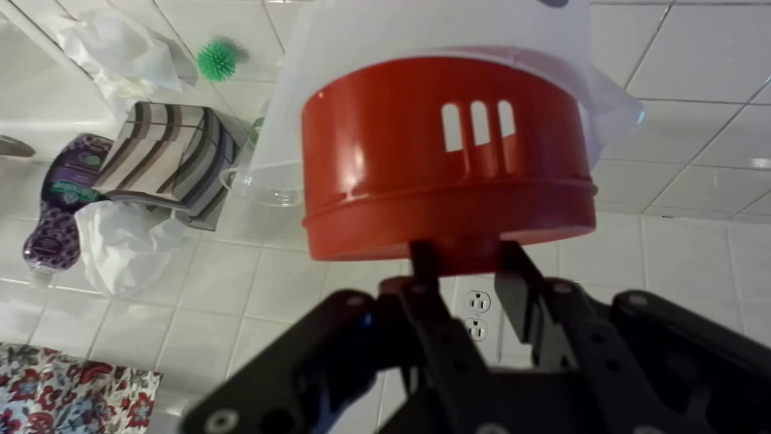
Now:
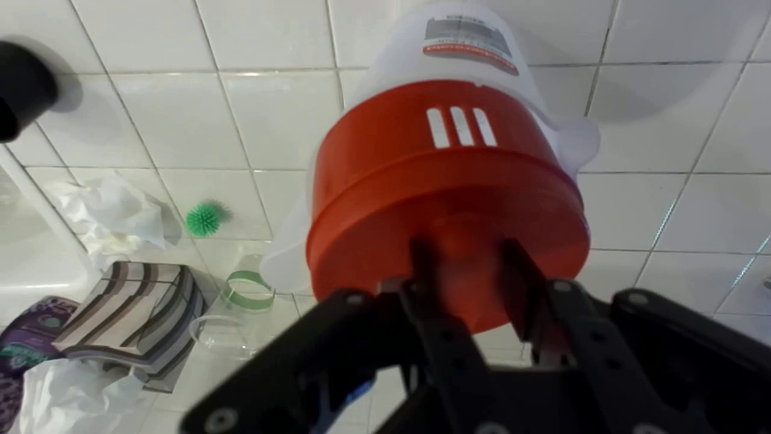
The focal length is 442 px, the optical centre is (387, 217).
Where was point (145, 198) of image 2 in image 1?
[148, 34]
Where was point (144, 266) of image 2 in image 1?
[167, 108]
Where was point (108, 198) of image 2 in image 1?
[107, 35]
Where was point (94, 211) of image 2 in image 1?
[97, 51]
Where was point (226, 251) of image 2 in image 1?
[247, 93]
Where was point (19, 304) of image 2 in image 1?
[57, 140]
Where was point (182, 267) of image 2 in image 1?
[205, 110]
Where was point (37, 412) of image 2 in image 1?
[95, 249]
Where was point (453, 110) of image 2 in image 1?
moved
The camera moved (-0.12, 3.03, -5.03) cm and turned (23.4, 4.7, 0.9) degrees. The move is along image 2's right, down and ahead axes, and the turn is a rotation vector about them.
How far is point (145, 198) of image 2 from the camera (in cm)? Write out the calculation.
Same point in image 1: (148, 34)
Lens distortion: small
Without the rotation = (148, 34) rotated by (-23.4, -4.7, -0.9) degrees = (118, 224)
Parallax in x = 118 − 145 = -27 px
Pixels from centre = 118 − 387 = -269 px
Depth = (focal length × move right − pixels from centre × move ahead) / parallax = (442 × (-0.12) − (-269) × (-5.03)) / (-27) = (-53.04 − 1353.07) / (-27) = -1406.11 / (-27) = 52.1 cm
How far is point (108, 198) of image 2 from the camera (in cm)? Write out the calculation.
Same point in image 1: (107, 35)
Lens distortion: small
Without the rotation = (107, 35) rotated by (-23.4, -4.7, -0.9) degrees = (76, 225)
Parallax in x = 76 − 108 = -32 px
Pixels from centre = 76 − 387 = -311 px
Depth = (focal length × move right − pixels from centre × move ahead) / parallax = (442 × (-0.12) − (-311) × (-5.03)) / (-32) = (-53.04 − 1564.33) / (-32) = -1617.37 / (-32) = 50.5 cm
